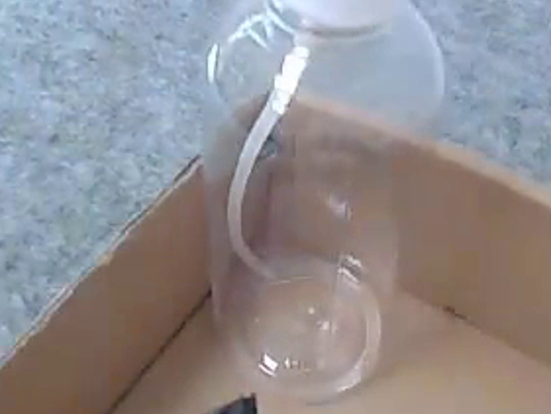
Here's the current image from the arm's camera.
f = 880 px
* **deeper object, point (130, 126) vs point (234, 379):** point (130, 126)
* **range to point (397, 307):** 22cm
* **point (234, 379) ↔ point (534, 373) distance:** 7cm
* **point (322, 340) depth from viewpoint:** 22cm
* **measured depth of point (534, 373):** 21cm
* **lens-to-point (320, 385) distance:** 21cm
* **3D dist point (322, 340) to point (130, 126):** 9cm
